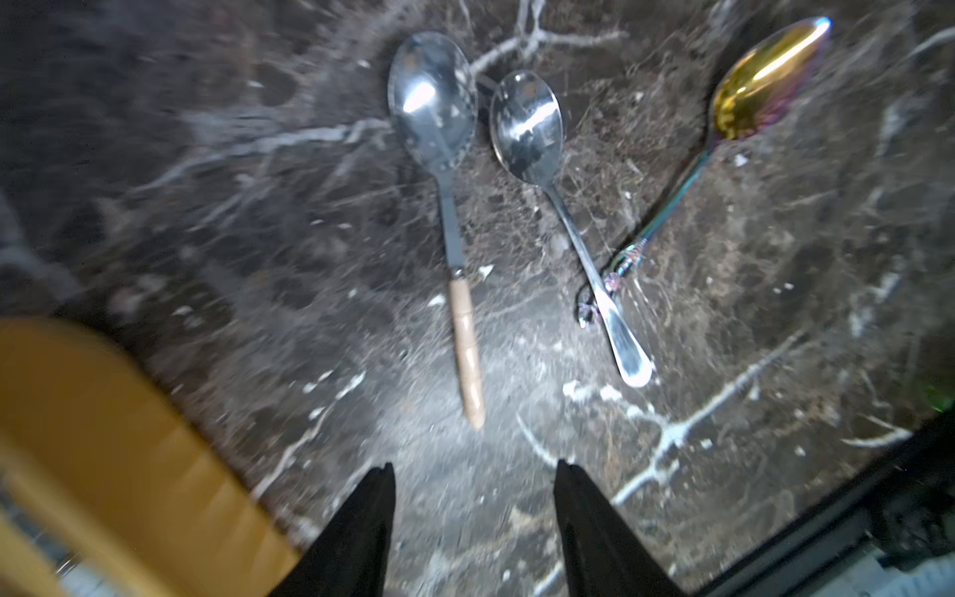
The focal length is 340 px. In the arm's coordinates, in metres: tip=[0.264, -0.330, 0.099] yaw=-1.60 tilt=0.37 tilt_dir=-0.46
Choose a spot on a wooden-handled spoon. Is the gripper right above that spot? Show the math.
Wooden-handled spoon: pixel (465, 341)
Spot straight below the gripper: (445, 369)
Error right in the picture ≈ 0.011 m
Error up in the picture ≈ 0.015 m
Picture right, in the arm's axes = (cos(yaw), sin(yaw)) = (cos(-1.60), sin(-1.60)) = (-0.029, -1.000)
Picture up, in the arm's axes = (-sin(yaw), cos(yaw)) = (1.000, -0.029)
Move = error right · picture right + error up · picture up = 0.011 · (-0.029, -1.000) + 0.015 · (1.000, -0.029) = (0.015, -0.011) m
Goal = tip + move = (0.264, -0.330) + (0.015, -0.011) = (0.279, -0.341) m
Distance to move = √(0.015² + (-0.011)²) = 0.019 m
Lined up (within 0.02 m)? 0.019 < 0.02, so yes
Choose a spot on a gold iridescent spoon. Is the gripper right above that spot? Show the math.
Gold iridescent spoon: pixel (760, 87)
Spot straight below the gripper: (445, 369)
Error right in the picture ≈ 0.154 m
Error up in the picture ≈ 0.132 m
Picture right, in the arm's axes = (cos(yaw), sin(yaw)) = (cos(-1.60), sin(-1.60)) = (-0.029, -1.000)
Picture up, in the arm's axes = (-sin(yaw), cos(yaw)) = (1.000, -0.029)
Move = error right · picture right + error up · picture up = 0.154 · (-0.029, -1.000) + 0.132 · (1.000, -0.029) = (0.128, -0.158) m
Goal = tip + move = (0.264, -0.330) + (0.128, -0.158) = (0.392, -0.488) m
Distance to move = √(0.128² + (-0.158)²) = 0.203 m
Lined up (within 0.02 m)? 0.203 ≥ 0.02, so no
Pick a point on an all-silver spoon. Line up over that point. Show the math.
All-silver spoon: pixel (526, 129)
Spot straight below the gripper: (445, 369)
Error right in the picture ≈ 0.039 m
Error up in the picture ≈ 0.111 m
Picture right, in the arm's axes = (cos(yaw), sin(yaw)) = (cos(-1.60), sin(-1.60)) = (-0.029, -1.000)
Picture up, in the arm's axes = (-sin(yaw), cos(yaw)) = (1.000, -0.029)
Move = error right · picture right + error up · picture up = 0.039 · (-0.029, -1.000) + 0.111 · (1.000, -0.029) = (0.110, -0.042) m
Goal = tip + move = (0.264, -0.330) + (0.110, -0.042) = (0.374, -0.372) m
Distance to move = √(0.110² + (-0.042)²) = 0.118 m
Lined up before the move (within 0.02 m)? 0.118 ≥ 0.02, so no
